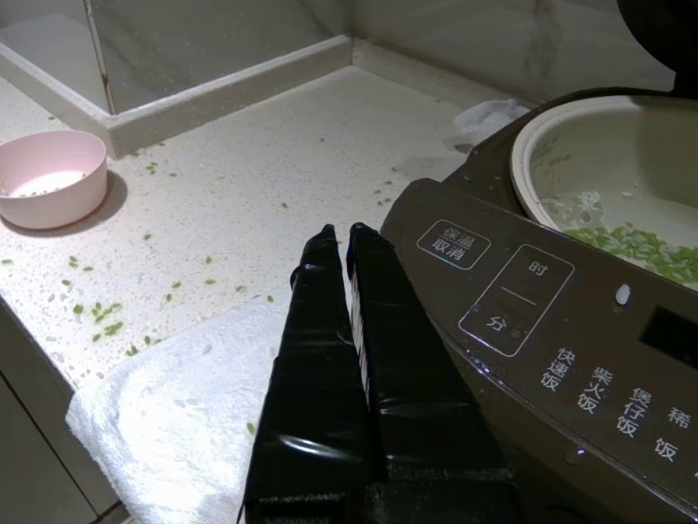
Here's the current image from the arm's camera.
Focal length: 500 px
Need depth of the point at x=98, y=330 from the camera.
13.5 in

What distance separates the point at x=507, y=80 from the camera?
25.1 in

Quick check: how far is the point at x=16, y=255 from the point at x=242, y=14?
14.4 in

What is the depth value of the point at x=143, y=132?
20.4 in

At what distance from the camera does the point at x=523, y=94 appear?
25.0 in

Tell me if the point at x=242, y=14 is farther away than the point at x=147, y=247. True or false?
true

